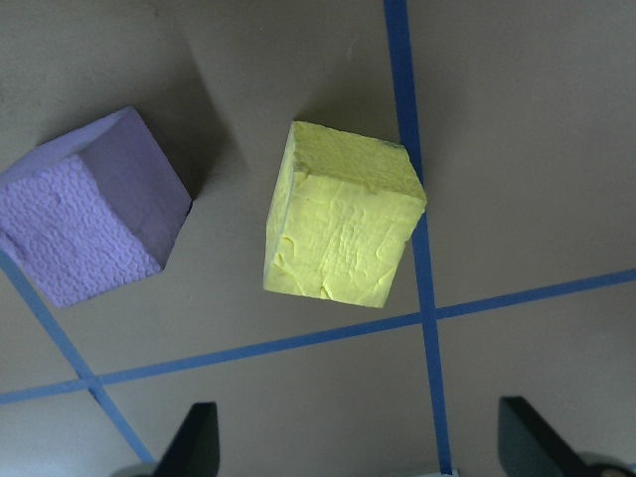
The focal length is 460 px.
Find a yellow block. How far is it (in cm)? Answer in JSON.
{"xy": [343, 214], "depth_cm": 18.9}
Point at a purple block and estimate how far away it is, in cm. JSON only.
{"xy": [89, 209], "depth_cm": 18.0}
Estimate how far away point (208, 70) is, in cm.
21.7
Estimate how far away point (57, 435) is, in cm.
35.2
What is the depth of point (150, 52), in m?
0.211
